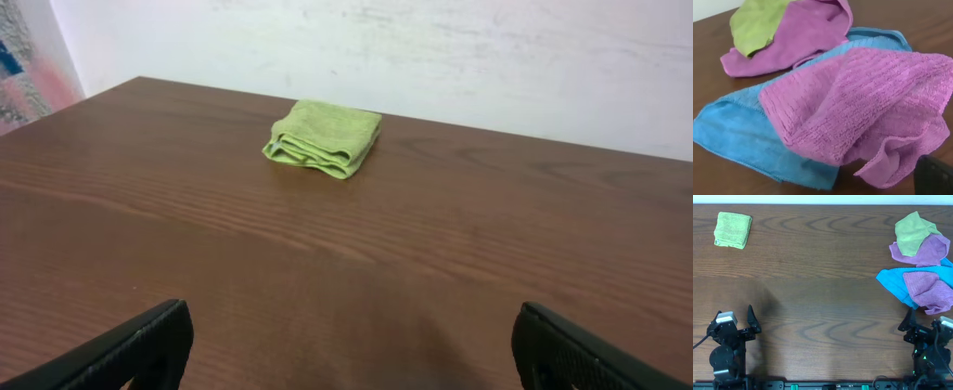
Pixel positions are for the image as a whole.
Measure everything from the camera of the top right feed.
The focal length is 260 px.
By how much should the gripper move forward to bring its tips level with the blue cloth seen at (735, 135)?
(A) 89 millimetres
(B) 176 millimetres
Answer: B
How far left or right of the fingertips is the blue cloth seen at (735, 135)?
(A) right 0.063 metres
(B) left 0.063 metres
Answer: B
